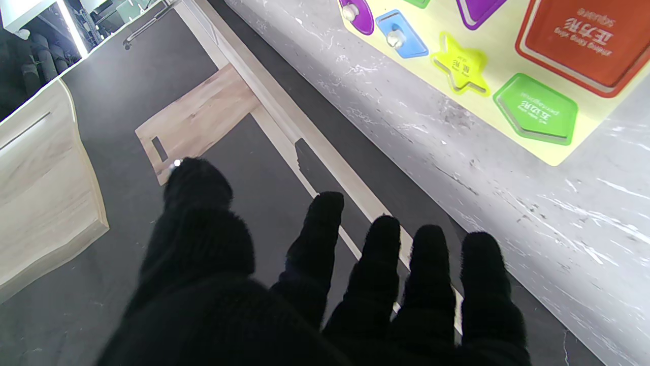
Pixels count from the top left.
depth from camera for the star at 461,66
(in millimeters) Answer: Its depth is about 184 millimeters.
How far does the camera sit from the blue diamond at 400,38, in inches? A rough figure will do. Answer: I'd estimate 8 inches.
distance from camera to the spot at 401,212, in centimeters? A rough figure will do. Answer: Approximately 50 centimeters.
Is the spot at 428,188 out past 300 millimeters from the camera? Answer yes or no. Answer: yes
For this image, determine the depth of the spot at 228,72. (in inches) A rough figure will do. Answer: Maybe 29 inches.
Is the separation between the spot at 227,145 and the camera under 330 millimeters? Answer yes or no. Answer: no
